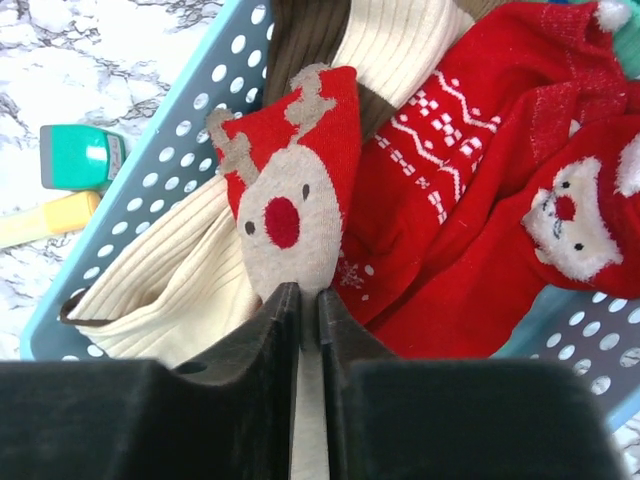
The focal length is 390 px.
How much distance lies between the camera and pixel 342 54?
17.4 cm

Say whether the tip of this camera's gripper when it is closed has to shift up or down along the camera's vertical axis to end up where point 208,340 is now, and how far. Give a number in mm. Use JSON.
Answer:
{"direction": "down", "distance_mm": 38}

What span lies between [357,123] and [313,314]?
7.4cm

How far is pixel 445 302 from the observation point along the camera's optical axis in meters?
0.163

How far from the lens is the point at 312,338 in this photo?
0.141 m

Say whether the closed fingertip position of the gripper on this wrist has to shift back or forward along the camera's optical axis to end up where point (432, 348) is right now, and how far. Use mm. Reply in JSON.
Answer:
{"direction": "forward", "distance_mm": 20}

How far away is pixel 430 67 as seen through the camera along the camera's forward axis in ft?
0.520

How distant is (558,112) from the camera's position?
6.15 inches

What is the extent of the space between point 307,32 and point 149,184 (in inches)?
4.02

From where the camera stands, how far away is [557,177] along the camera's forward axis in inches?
6.62

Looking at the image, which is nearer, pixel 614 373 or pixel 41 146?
pixel 614 373

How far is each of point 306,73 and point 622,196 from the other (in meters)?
0.135

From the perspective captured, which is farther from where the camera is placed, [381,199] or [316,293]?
[381,199]

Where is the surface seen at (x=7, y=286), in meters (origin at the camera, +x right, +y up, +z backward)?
(-0.250, -0.035, -0.307)

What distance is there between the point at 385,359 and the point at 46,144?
0.929 ft

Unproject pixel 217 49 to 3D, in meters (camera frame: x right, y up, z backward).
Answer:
(-0.044, 0.081, -0.162)

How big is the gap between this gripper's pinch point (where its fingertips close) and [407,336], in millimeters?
49

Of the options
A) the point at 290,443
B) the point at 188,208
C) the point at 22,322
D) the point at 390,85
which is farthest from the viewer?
the point at 22,322

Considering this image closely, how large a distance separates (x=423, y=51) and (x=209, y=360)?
0.142 m

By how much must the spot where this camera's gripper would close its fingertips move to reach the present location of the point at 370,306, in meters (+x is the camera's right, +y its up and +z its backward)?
(0.026, -0.007, -0.017)

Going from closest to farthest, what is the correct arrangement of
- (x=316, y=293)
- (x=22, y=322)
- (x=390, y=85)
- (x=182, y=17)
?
(x=316, y=293), (x=390, y=85), (x=182, y=17), (x=22, y=322)

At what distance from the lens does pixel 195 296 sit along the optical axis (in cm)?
20.6

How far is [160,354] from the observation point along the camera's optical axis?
0.741 ft

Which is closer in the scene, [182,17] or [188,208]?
[188,208]

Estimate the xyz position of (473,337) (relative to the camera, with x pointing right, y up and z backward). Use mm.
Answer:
(74, -47, -193)

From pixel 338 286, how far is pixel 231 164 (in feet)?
0.249

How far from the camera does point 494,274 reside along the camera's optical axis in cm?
18.8
